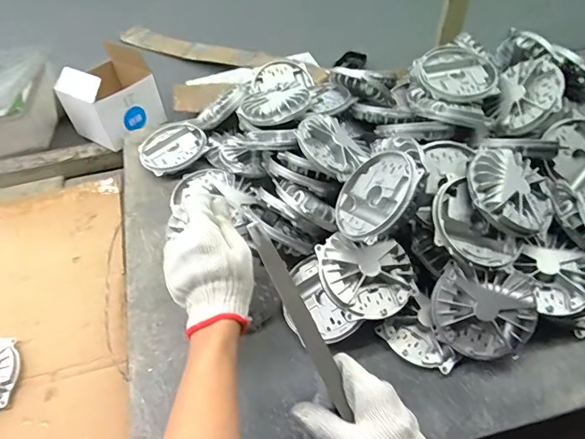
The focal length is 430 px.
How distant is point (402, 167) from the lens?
45.7 cm

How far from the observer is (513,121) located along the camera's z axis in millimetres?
606

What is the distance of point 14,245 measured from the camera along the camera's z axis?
72.5 cm

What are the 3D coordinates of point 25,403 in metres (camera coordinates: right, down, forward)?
(-0.349, 0.241, 0.560)

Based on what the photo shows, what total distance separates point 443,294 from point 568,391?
0.178 metres

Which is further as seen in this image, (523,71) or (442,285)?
(523,71)

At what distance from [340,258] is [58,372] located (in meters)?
0.422

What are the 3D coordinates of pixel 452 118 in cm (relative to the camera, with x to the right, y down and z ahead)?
(21.0, -13.3, 56.2)

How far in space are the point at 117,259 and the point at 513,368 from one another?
549 millimetres

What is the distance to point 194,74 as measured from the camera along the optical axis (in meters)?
1.005

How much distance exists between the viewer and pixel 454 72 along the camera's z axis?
643mm

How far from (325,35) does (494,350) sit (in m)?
1.269

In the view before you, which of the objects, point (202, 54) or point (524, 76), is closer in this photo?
point (524, 76)

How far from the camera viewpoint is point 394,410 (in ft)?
1.326

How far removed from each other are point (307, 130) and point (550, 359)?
1.316 feet

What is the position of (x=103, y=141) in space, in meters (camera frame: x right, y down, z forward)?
(-0.358, -0.148, 0.811)

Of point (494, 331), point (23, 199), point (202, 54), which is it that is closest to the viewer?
point (494, 331)

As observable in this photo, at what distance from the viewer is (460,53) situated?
26.40 inches

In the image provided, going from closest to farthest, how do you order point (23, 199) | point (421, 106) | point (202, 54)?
1. point (421, 106)
2. point (23, 199)
3. point (202, 54)

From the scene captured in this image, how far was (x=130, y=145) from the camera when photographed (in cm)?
75.7

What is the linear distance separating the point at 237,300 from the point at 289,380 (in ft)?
0.398

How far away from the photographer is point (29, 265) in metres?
0.698
